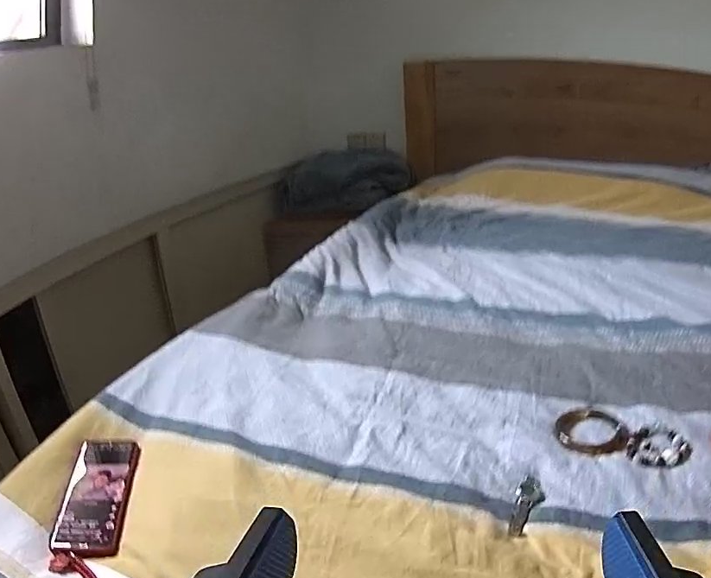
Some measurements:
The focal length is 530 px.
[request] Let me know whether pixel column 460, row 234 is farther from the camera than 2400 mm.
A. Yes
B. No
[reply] B
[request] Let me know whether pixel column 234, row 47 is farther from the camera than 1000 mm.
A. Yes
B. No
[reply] A
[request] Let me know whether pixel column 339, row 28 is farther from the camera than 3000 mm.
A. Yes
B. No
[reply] B
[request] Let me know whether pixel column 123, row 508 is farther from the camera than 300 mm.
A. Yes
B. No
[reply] A
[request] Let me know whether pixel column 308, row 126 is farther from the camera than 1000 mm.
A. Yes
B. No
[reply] A
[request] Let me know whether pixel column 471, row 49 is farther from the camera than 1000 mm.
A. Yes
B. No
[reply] A
